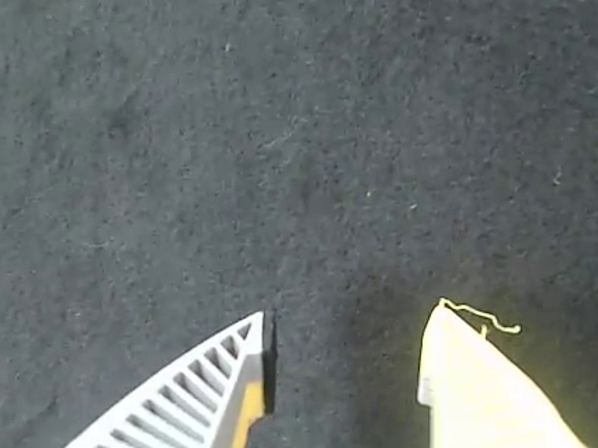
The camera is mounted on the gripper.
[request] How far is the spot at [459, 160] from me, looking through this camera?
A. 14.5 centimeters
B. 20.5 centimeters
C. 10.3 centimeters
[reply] A. 14.5 centimeters
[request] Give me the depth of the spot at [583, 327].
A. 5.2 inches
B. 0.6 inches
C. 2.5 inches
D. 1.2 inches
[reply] A. 5.2 inches
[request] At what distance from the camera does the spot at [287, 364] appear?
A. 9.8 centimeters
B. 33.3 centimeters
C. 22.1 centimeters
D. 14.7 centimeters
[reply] D. 14.7 centimeters
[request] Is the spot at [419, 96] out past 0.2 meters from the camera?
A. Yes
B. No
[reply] B. No
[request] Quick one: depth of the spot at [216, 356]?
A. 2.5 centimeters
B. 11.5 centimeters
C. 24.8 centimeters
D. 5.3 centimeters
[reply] B. 11.5 centimeters
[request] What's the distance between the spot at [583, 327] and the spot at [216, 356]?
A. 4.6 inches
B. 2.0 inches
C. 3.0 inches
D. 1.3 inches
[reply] C. 3.0 inches
